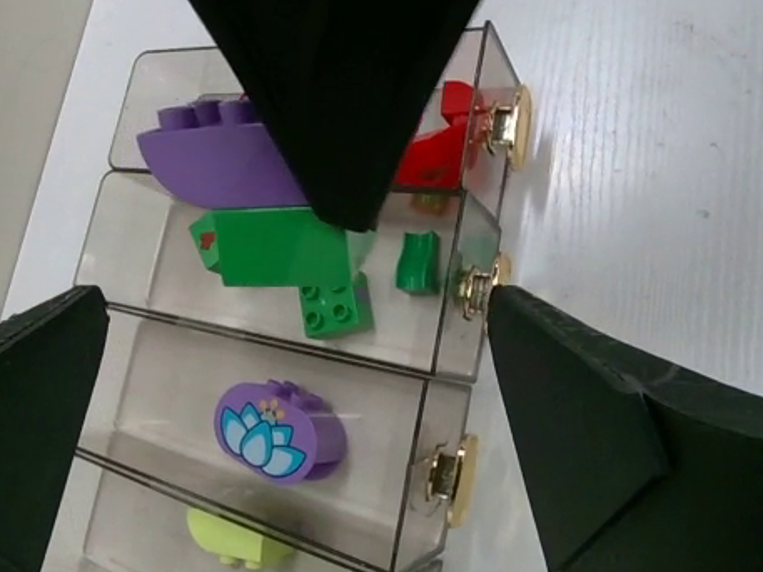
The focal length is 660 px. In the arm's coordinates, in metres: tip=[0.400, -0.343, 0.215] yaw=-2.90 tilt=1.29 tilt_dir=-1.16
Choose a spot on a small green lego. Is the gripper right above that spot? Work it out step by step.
Small green lego: pixel (333, 311)
Going straight down, the gripper lands at: (296, 302)
Error right in the image ≈ -0.080 m (measured parallel to the ground, though from here the point appears right of the landing spot)
Error up in the image ≈ 0.040 m
Image right, in the arm's axes = (cos(yaw), sin(yaw)) = (cos(-2.90), sin(-2.90)) = (-0.971, -0.239)
Image up, in the arm's axes = (-sin(yaw), cos(yaw)) = (0.239, -0.971)
Move = error right × image right + error up × image up = -0.080 × (-0.971, -0.239) + 0.040 × (0.239, -0.971) = (0.087, -0.020) m
Goal = tip + move = (0.400, -0.343) + (0.087, -0.020) = (0.487, -0.363) m
Distance to move = √(0.087² + (-0.020)²) = 0.089 m
Lined up (within 0.02 m)? 0.089 ≥ 0.02, so no
